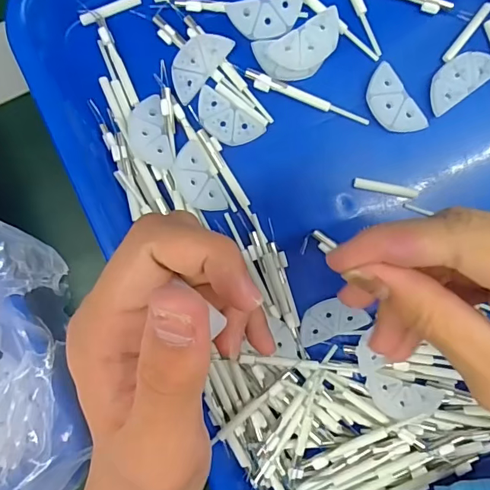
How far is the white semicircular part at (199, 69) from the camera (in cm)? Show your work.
Edge pixels: (232, 39), (180, 102)
Real size: about 4.2 cm
Size in pixels = sqrt((232 - 180)^2 + (102 - 39)^2) = 82 px
Focal length: about 460 px
Distance = focal length * real size / size in pixels = 460 * 4.2 / 82 = 23.6 cm
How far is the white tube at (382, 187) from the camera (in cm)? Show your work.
Edge pixels: (353, 182), (418, 195)
Real size: about 3.6 cm
Size in pixels = sqrt((418 - 353)^2 + (195 - 182)^2) = 66 px
Distance = focal length * real size / size in pixels = 460 * 3.6 / 66 = 25.1 cm
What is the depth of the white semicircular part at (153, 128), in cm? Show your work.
Edge pixels: (143, 99), (159, 170)
Real size: about 3.8 cm
Size in pixels = sqrt((159 - 143)^2 + (170 - 99)^2) = 73 px
Distance = focal length * real size / size in pixels = 460 * 3.8 / 73 = 23.9 cm
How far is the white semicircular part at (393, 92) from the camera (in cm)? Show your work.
Edge pixels: (379, 64), (424, 129)
Real size: about 4.2 cm
Size in pixels = sqrt((424 - 379)^2 + (129 - 64)^2) = 79 px
Distance = focal length * real size / size in pixels = 460 * 4.2 / 79 = 24.5 cm
